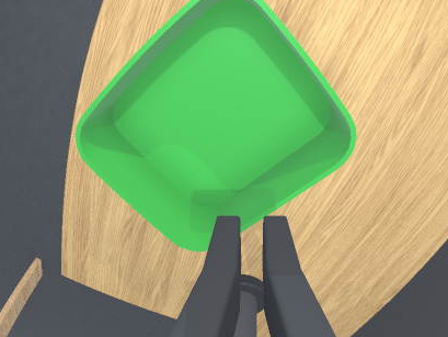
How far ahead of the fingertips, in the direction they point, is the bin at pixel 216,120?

0.248 meters

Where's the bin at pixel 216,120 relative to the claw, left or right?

Left

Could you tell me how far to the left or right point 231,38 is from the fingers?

Left 0.021 meters

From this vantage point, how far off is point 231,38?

0.295 meters

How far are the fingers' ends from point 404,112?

0.310 meters

